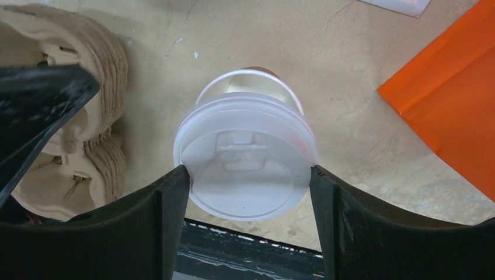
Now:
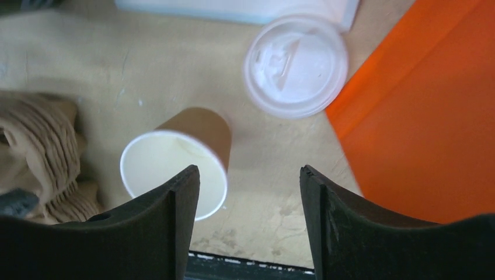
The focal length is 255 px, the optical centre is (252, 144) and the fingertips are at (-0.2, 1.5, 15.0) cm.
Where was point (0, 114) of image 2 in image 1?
[70, 29]
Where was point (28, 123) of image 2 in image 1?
[95, 47]
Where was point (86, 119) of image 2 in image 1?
[132, 64]
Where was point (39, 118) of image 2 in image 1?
[104, 45]
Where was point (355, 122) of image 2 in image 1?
[421, 96]
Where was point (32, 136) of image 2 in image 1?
[97, 60]
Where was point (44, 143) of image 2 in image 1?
[105, 71]
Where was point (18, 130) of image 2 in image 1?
[86, 50]
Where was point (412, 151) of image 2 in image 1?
out of view
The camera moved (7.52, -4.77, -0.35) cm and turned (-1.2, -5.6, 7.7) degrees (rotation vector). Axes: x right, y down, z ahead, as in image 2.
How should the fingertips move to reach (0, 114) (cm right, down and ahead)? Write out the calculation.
In image 1: (70, 29)
Lens distortion: small
Corrected for the turn = (70, 29) rotated by (1.2, 5.6, -7.7) degrees = (91, 53)
Parallax in x = 91 - 0 = 91 px
Pixels from centre = 91 - 252 = -161 px
Depth = (focal length × move right - pixels from centre × move ahead) / parallax = (255 × 7.52 - (-161) × (-0.35)) / 91 = (1917.6 - 56.35) / 91 = 1861.25 / 91 = 20.5 cm
Right of the camera ≈ -20.6 cm
Down from the camera ≈ -2.4 cm
Offset = (right, down, depth) - fingertips = (-20.6, -2.4, 20.5) - (-0.2, 1.5, 15.0) = (-20.4, -3.9, 5.5) cm
Between the fingers? no
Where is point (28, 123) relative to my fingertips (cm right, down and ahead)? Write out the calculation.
In image 1: (95, 47)
Lens distortion: small
Corrected for the turn = (95, 47) rotated by (1.2, 5.6, -7.7) degrees = (115, 66)
Parallax in x = 115 - 28 = 87 px
Pixels from centre = 115 - 252 = -137 px
Depth = (focal length × move right - pixels from centre × move ahead) / parallax = (255 × 7.52 - (-137) × (-0.35)) / 87 = (1917.6 - 47.95) / 87 = 1869.65 / 87 = 21.5 cm
Right of the camera ≈ -19.2 cm
Down from the camera ≈ -1.7 cm
Offset = (right, down, depth) - fingertips = (-19.2, -1.7, 21.5) - (-0.2, 1.5, 15.0) = (-19.0, -3.2, 6.5) cm
Between the fingers? no
